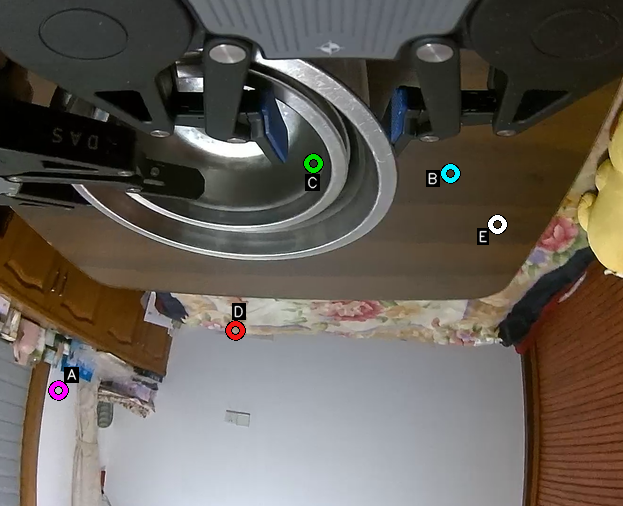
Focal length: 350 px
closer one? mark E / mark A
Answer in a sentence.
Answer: Mark E is in front.
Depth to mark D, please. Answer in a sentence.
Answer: It's about 1542 millimeters away.
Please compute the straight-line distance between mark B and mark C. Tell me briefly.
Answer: Close to 125 millimeters.
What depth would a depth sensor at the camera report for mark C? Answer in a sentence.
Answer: It's roughly 187 millimeters from the lens.
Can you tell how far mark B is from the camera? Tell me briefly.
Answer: Close to 252 millimeters.
